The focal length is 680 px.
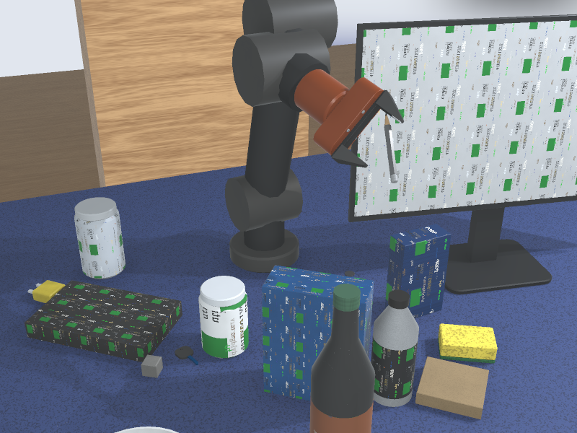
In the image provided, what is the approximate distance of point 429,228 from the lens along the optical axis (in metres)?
1.184

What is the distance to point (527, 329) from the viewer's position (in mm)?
1188

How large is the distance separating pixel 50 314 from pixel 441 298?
687mm

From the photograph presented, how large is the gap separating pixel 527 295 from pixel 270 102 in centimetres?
62.3

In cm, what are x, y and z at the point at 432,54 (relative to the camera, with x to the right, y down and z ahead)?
(24.1, -27.2, 113.9)

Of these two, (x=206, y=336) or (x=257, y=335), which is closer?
(x=206, y=336)

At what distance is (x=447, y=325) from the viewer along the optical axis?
1.146 meters

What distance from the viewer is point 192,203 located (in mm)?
1629

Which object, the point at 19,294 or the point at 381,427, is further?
the point at 19,294

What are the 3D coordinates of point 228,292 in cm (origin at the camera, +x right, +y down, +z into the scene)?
(-9.6, 12.1, 107.9)

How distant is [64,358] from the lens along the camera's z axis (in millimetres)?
1117

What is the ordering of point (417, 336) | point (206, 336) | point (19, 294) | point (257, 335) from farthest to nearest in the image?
point (19, 294) > point (257, 335) > point (206, 336) > point (417, 336)

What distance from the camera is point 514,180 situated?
128.7 cm

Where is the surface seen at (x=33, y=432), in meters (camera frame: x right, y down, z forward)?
(-0.364, 0.309, 0.971)

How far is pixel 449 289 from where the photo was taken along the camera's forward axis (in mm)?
1288

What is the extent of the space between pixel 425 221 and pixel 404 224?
0.175ft

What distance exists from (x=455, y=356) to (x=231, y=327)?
1.211 ft

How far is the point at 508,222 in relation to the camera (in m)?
1.545

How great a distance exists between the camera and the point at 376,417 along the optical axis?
99.8cm

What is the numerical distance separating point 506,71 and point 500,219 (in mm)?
302

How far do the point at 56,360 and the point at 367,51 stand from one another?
0.718 m

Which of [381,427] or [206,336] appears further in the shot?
[206,336]

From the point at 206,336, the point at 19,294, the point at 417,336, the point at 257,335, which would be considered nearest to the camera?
the point at 417,336
